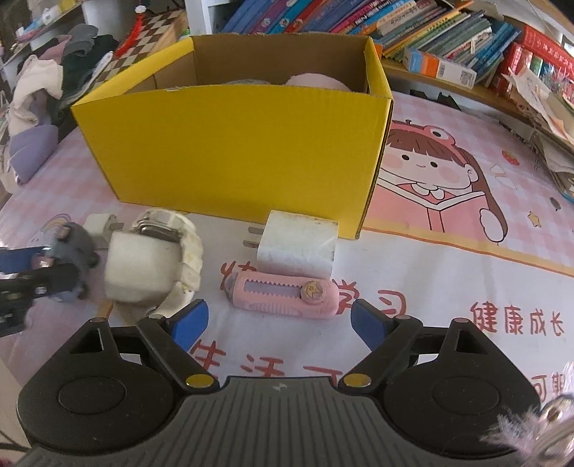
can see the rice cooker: False.
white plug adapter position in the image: (297, 244)
